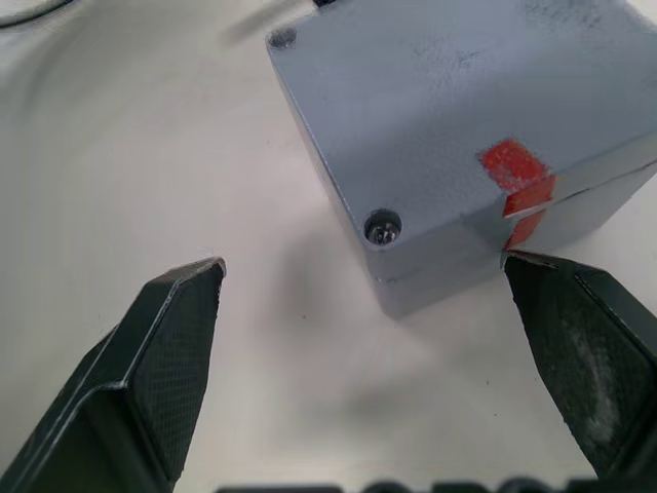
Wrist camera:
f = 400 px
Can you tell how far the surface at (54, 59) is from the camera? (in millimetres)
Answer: The depth is 233 millimetres.
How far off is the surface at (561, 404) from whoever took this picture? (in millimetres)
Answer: I'd say 78 millimetres.
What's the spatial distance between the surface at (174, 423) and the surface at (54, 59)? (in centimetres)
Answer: ~25.4 centimetres
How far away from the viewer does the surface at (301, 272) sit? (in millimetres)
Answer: Its depth is about 139 millimetres.
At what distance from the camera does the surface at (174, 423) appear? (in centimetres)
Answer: That's 6.9 centimetres.
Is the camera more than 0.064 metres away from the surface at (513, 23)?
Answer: Yes
